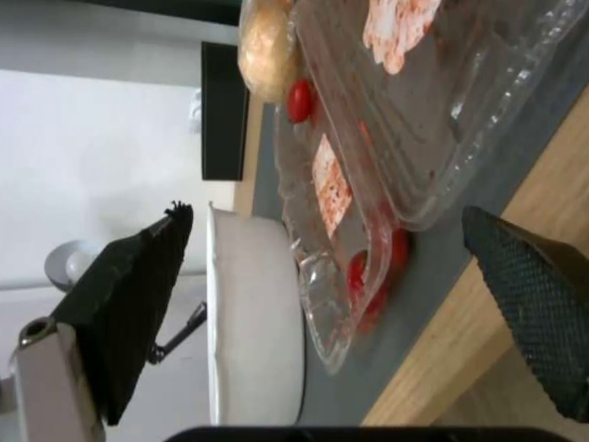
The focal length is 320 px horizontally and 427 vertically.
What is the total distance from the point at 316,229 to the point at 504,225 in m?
0.176

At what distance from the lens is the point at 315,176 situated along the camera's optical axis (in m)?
0.284

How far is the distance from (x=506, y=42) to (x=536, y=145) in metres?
0.032

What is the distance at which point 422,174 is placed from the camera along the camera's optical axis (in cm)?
16.9

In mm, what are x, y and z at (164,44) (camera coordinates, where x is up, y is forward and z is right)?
(352, 855, -345)

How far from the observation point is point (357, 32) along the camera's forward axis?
22.2 cm

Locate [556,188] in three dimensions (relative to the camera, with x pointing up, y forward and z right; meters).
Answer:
(0.008, 0.109, 0.091)

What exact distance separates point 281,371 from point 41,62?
2.438 feet

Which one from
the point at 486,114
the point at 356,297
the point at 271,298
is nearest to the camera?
the point at 486,114

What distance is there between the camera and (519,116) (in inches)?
4.72

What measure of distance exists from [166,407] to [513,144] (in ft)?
4.382

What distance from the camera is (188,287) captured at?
45.39 inches

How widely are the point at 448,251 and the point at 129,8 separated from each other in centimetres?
87.0

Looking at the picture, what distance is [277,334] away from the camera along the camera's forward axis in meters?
0.328

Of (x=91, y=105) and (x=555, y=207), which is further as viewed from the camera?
(x=91, y=105)

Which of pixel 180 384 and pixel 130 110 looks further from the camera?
pixel 180 384

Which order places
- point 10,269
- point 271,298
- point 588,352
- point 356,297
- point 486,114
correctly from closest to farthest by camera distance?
point 588,352 < point 486,114 < point 356,297 < point 271,298 < point 10,269

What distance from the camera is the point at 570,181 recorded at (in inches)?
4.13

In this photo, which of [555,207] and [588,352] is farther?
[555,207]

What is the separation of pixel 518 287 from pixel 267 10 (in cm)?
31.6

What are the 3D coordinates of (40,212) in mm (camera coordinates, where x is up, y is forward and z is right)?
(17, 860, -672)

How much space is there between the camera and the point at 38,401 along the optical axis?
61 millimetres

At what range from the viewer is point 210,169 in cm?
78.6
